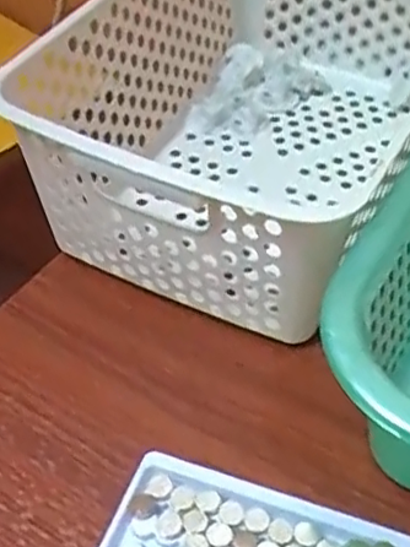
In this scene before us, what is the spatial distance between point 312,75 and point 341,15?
0.168 ft

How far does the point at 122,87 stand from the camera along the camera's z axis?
1.626ft

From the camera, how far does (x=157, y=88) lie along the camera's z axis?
532 millimetres

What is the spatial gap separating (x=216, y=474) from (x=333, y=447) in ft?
0.238

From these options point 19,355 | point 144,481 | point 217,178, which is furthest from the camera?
point 217,178

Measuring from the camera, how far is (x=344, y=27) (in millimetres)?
585

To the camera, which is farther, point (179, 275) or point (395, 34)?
point (395, 34)

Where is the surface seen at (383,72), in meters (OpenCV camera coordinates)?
(0.139, -0.154, 0.583)

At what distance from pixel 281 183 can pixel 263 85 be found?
104 mm

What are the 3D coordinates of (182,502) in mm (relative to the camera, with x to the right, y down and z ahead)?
(-10, 102, 314)

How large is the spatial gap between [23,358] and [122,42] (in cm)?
21.4

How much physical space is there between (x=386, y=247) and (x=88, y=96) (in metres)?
0.228

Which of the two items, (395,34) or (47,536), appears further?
(395,34)

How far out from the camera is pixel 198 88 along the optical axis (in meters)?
0.577

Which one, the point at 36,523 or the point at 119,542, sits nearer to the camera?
the point at 119,542

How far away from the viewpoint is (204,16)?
566 millimetres

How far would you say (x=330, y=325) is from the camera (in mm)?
290

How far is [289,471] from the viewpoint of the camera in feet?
1.191

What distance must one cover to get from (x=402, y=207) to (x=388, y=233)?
18 millimetres

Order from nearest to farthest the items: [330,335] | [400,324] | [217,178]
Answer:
[330,335] → [400,324] → [217,178]

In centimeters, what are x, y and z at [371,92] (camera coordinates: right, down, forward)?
(12.9, -13.8, 57.8)

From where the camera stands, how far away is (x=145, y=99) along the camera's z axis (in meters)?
0.522

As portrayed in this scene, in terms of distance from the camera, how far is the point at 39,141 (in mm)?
374
